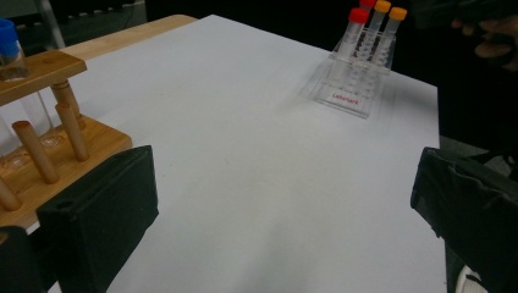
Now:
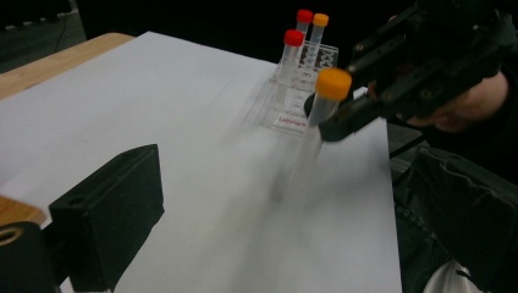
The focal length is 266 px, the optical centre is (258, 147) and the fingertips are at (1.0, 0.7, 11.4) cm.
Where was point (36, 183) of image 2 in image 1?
[121, 122]
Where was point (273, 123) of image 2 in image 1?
[326, 99]
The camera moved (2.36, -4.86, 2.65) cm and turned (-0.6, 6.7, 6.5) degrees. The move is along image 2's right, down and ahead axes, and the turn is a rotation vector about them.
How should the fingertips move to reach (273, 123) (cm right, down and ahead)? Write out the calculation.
Same point in image 1: (326, 99)
Lens distortion: small
With the camera's turn undone = (326, 99) rotated by (0.6, -6.7, -6.5) degrees = (288, 92)
Shift in y = 92 - 123 = -31 px
Pixels from centre = 92 - 147 = -55 px
Depth = (focal length * move down - pixels from centre * move ahead) / shift = (266 * (-4.86) - (-55) * 2.65) / (-31) = (-1292.76 - (-145.75)) / (-31) = -1147.01 / (-31) = 37.0 cm
Right of the camera ~ 1.9 cm
Down from the camera ~ -3.2 cm
Offset = (right, down, depth) - fingertips = (1.9, -3.2, 37.0) - (1.0, 0.7, 11.4) = (0.9, -3.9, 25.6) cm
Would closing now pinch that exact spot? no
